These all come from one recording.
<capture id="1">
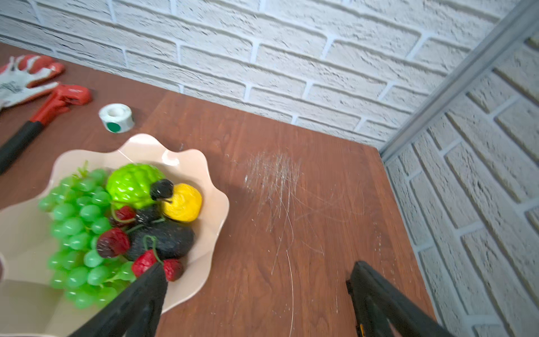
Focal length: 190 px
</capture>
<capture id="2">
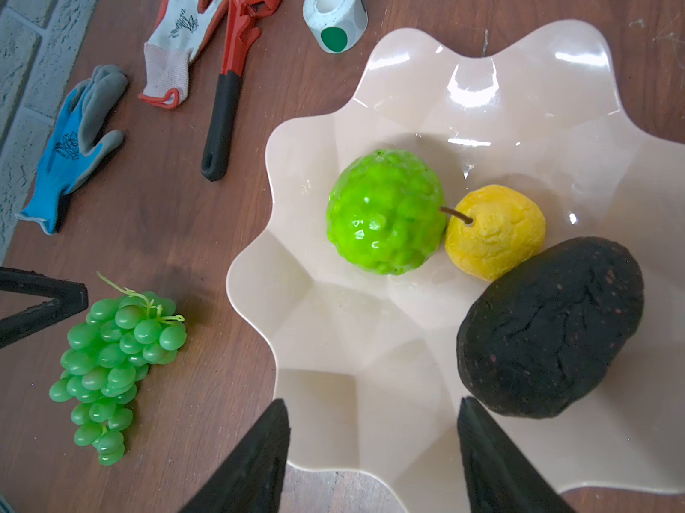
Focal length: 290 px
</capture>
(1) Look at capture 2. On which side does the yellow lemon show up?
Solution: right
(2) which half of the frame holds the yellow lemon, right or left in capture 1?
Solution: left
